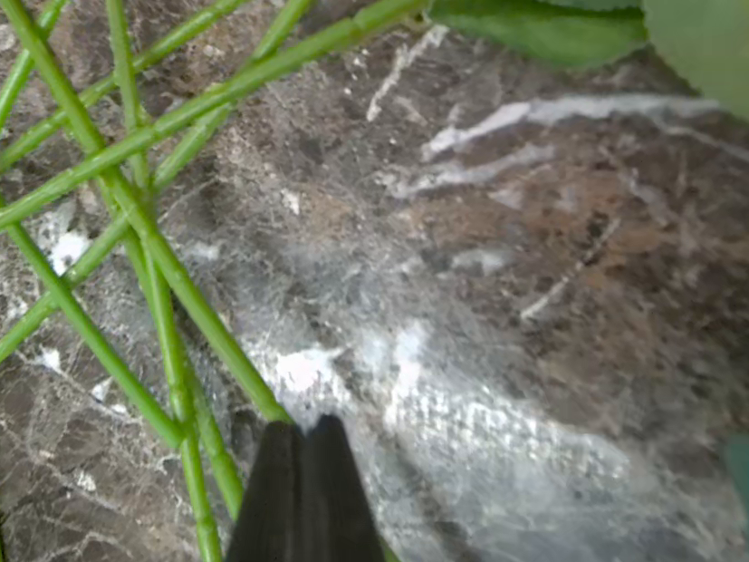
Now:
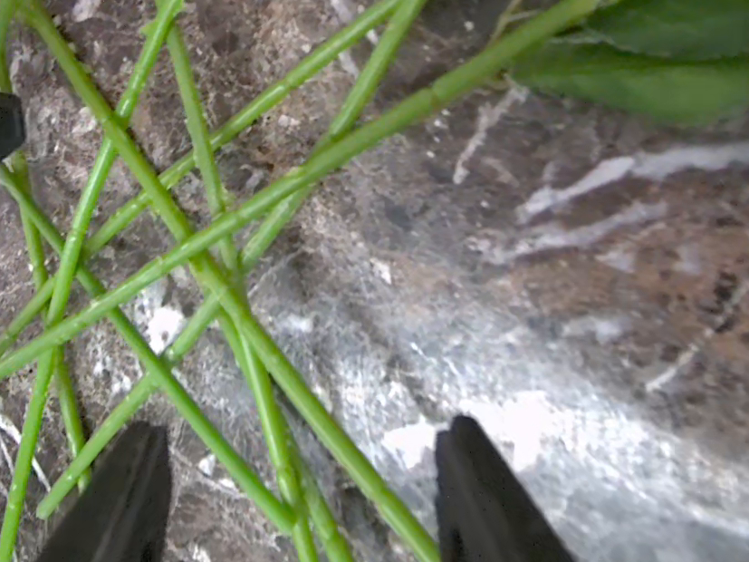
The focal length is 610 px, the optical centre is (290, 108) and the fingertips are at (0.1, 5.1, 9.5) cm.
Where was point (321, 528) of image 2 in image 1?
[210, 450]
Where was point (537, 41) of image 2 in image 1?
out of view
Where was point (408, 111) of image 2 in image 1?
[329, 38]
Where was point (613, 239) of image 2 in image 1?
[505, 178]
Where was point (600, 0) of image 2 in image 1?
out of view
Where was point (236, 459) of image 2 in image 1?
[134, 383]
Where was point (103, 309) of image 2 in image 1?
[4, 221]
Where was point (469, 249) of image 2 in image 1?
[375, 183]
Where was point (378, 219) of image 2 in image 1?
[292, 152]
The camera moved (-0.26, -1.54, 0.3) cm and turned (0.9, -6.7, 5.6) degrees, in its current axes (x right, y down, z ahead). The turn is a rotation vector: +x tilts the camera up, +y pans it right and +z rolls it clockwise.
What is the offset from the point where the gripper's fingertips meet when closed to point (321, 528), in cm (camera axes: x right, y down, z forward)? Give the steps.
In image 1: (210, 450)
Lens distortion: small
Without the rotation = (210, 450) rotated by (-0.9, 6.7, -5.6) degrees = (316, 464)
Disparity in y = 464 − 528 = -64 px
Pixels from centre = 464 − 108 = 356 px
Depth = (focal length × move down − pixels from centre × move ahead) ÷ disparity = (610 × (-1.54) − 356 × 0.3) ÷ (-64) = (-939.4 − 106.8) ÷ (-64) = -1046.2 ÷ (-64) = 16.3 cm
Right of the camera ≈ 0.8 cm
Down from the camera ≈ 10.4 cm
From the fingertips = (right, down, depth) − fingertips = (0.8, 10.4, 16.3) − (0.1, 5.1, 9.5) = (0.7, 5.3, 6.8) cm
Between the fingers? no
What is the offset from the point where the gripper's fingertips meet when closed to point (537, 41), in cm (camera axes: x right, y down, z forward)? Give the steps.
In image 1: out of view, so can't triangulate
Depth ≈ 13.1 cm
Right of the camera = (x − centre x) × depth ÷ focal length = (537 − 290) × 13.1 ÷ 610 = 5.3 cm
Down from the camera = (y − centre y) × depth ÷ focal length = (41 − 108) × 13.1 ÷ 610 = -1.4 cm
From the fingertips = (right, down, depth) − fingertips = (5.3, -1.4, 13.1) − (0.1, 5.1, 9.5) = (5.2, -6.5, 3.6) cm
Between the fingers? no
